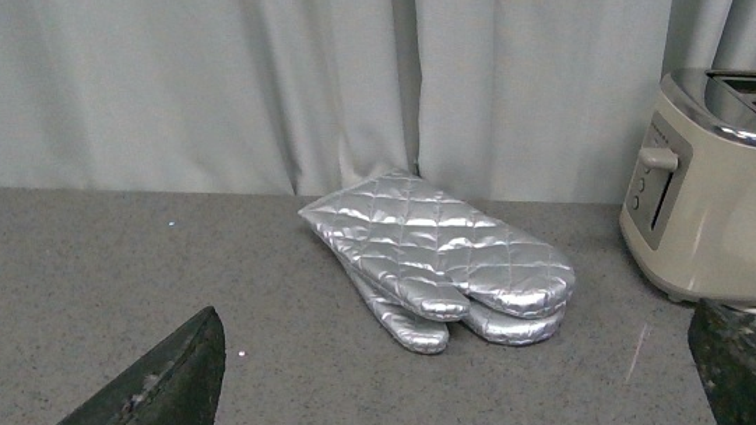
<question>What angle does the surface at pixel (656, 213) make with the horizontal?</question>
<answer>88°</answer>
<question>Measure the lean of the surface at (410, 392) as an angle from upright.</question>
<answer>90°</answer>
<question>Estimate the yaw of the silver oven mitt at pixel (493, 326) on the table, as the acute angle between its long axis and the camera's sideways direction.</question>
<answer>5°</answer>
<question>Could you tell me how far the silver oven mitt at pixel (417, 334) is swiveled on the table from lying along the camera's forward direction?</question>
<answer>52°</answer>
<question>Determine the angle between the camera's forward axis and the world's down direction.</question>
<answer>57°</answer>
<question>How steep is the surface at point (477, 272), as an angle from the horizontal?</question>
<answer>12°</answer>
